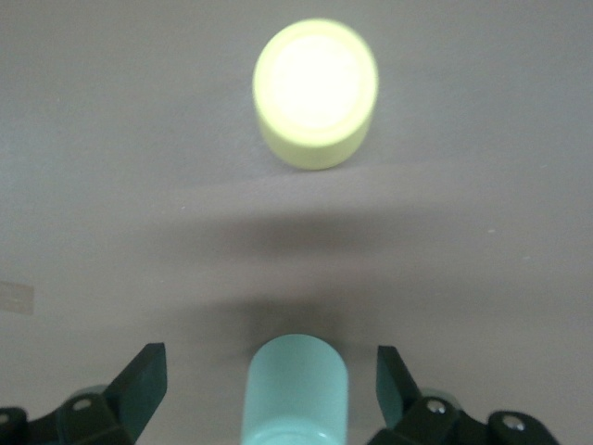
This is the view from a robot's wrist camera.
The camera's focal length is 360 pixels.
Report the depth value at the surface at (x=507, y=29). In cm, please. 23 cm.
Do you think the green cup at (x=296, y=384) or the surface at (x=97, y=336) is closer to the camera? The green cup at (x=296, y=384).
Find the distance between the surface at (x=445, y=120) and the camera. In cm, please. 24 cm.
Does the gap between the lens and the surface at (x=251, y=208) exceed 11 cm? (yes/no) Yes.
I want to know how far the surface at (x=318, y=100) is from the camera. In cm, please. 16 cm.
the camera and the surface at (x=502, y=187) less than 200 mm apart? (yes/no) No.
